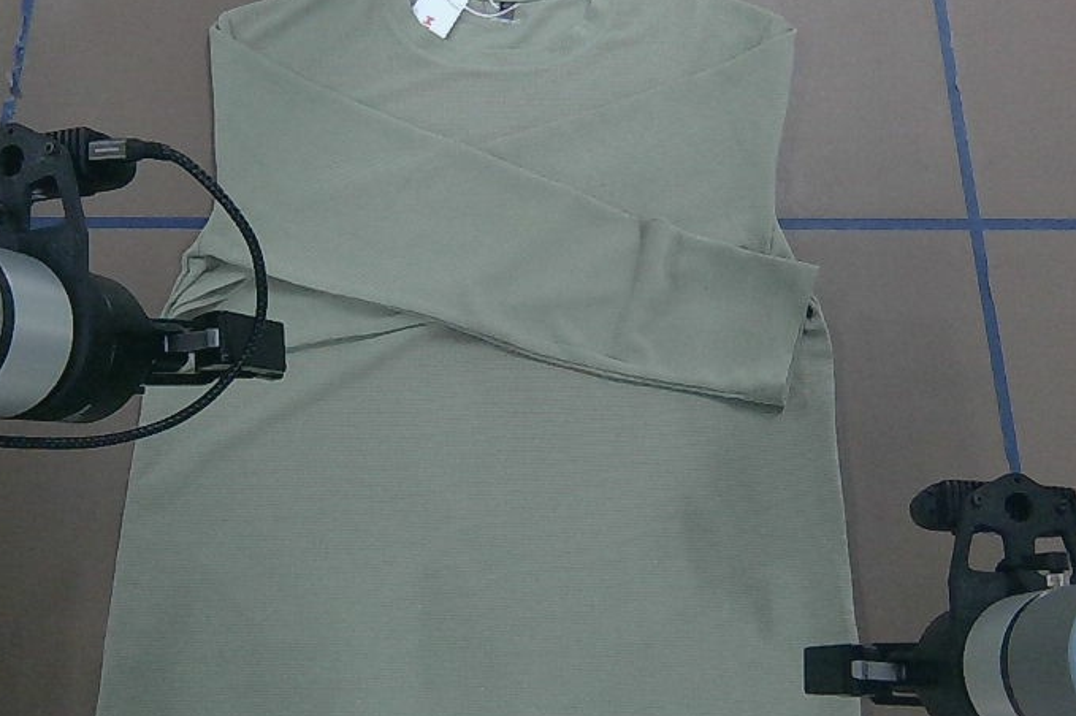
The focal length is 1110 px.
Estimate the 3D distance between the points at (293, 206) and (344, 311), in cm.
10.2
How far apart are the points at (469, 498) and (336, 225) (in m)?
0.25
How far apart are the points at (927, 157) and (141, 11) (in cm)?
68.9
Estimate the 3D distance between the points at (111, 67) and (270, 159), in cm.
17.0
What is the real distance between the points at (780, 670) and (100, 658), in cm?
47.4
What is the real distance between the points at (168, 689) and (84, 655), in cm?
6.6
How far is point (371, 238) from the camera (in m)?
0.89
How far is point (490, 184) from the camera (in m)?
0.90
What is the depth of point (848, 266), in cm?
89.1
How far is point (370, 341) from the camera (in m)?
0.85
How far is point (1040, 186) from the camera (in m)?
0.92
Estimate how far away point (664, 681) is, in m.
0.77
